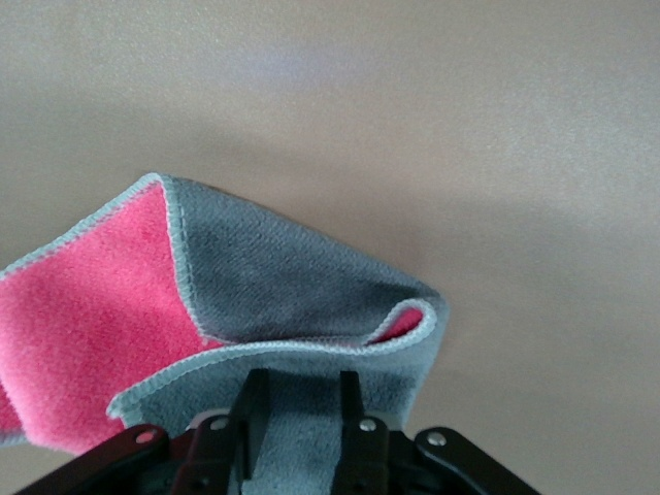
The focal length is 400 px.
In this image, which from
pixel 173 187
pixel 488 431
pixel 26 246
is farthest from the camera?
pixel 488 431

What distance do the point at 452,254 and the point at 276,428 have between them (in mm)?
99

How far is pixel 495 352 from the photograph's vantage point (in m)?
0.175

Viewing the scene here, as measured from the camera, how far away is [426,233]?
161 mm

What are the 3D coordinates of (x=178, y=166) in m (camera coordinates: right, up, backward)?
(-0.059, 0.032, -0.153)

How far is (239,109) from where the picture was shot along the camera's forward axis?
148 millimetres

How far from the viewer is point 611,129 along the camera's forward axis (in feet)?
0.497

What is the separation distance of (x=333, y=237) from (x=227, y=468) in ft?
0.302

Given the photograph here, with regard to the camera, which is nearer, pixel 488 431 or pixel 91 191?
pixel 91 191

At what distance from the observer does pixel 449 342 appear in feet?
0.567

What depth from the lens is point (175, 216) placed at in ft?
0.435

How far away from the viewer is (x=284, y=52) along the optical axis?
14.3 centimetres

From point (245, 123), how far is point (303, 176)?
0.029m

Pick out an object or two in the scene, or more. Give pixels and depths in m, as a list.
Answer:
- towel [278, 278]: 0.151 m

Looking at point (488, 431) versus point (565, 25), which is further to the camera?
point (488, 431)

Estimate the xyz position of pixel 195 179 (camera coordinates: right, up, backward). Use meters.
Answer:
(-0.053, 0.027, -0.154)

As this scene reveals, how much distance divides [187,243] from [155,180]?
3.0 cm

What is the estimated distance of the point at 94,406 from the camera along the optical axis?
5.62 inches
